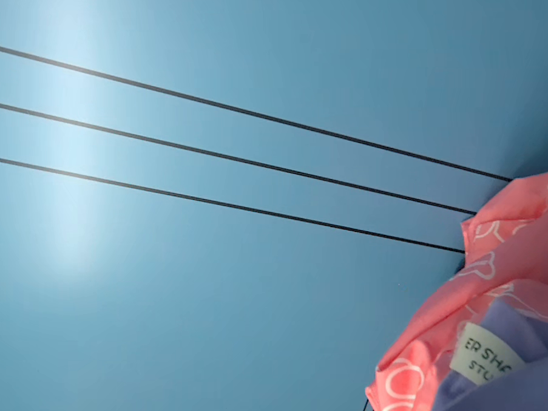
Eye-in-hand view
From the camera's viewpoint, the farther of pixel [240, 103] and pixel [118, 306] is pixel [118, 306].
Checking pixel [19, 393] against pixel [448, 180], the one with less depth is pixel [448, 180].
Pixel [389, 129] has a depth from the camera of 12 inches.
Measured from the camera, pixel [232, 272] is 15 inches away.
Pixel [31, 19] lies at roughly 12 inches from the camera.
